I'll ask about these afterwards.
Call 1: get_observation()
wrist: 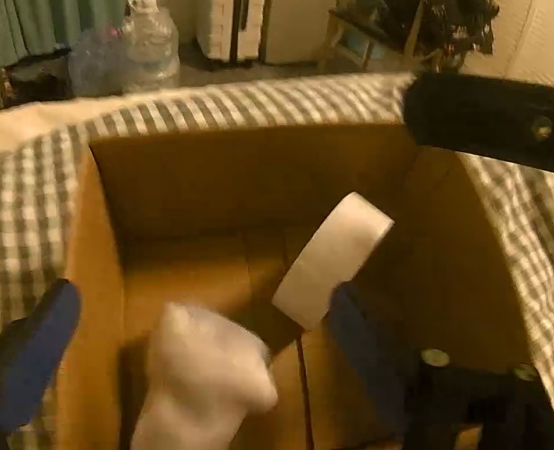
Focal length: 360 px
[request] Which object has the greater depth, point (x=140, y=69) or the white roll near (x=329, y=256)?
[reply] point (x=140, y=69)
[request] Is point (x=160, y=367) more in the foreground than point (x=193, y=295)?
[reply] yes
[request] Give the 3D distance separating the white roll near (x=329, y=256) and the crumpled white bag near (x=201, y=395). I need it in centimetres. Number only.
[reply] 9.8
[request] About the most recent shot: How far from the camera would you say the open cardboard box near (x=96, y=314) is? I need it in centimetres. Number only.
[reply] 16.3
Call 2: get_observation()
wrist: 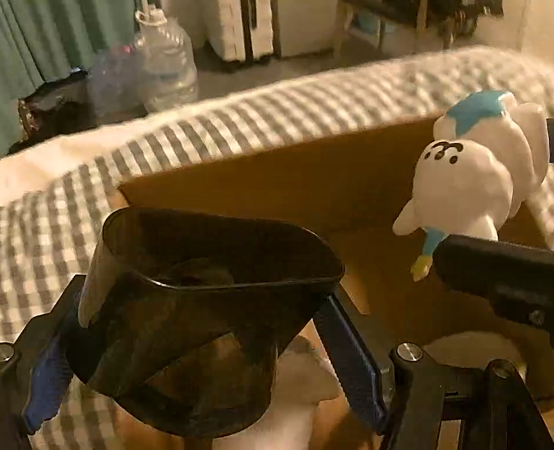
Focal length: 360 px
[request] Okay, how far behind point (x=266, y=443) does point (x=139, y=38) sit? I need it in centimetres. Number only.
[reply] 108.1
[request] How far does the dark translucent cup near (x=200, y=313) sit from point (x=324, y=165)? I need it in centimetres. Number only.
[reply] 14.7
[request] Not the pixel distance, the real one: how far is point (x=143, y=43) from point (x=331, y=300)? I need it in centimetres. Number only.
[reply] 145.7
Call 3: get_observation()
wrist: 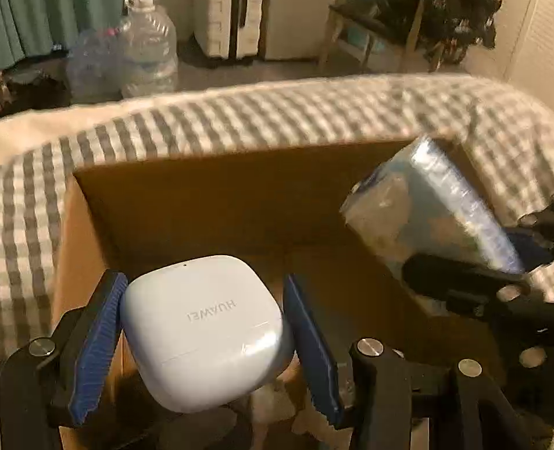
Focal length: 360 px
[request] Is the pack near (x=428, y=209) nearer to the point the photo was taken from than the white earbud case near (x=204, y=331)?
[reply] no
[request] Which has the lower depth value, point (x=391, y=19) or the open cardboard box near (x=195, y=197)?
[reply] open cardboard box near (x=195, y=197)
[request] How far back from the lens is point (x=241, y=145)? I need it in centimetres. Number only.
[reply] 30.4
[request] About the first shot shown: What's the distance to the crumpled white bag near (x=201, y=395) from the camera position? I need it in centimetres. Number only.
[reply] 16.2
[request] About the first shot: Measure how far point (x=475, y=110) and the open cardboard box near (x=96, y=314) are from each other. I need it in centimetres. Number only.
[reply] 18.1
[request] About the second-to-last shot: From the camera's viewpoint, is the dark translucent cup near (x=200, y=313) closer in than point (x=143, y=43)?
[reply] yes
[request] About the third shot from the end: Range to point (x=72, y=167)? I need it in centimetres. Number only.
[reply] 26.4
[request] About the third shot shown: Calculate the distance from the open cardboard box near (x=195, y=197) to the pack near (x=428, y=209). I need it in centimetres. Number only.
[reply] 11.6
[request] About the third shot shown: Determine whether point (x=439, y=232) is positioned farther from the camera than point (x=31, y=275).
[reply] no
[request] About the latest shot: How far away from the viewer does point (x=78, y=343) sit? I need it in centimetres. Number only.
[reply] 7.6
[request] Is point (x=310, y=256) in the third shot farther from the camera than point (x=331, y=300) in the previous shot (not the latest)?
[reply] yes
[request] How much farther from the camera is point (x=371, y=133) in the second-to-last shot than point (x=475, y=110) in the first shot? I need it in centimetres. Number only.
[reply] 11.8
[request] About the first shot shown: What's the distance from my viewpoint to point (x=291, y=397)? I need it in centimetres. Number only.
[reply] 22.0
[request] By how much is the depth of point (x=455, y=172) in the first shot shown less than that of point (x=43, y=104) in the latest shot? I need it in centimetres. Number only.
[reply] 107.6
